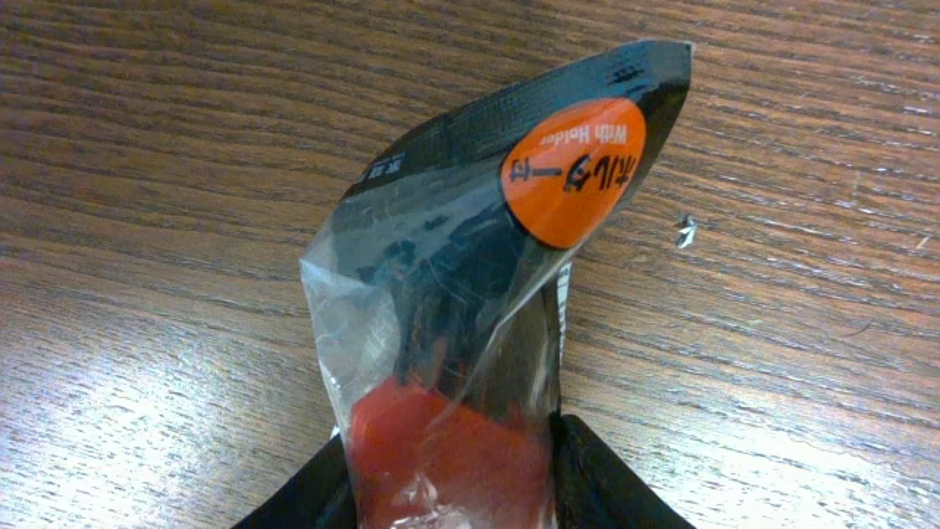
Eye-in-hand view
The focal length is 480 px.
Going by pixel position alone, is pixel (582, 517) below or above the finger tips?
Below.

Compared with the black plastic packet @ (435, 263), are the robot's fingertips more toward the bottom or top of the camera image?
Bottom.

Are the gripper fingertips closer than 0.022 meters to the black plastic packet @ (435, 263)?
Nope.

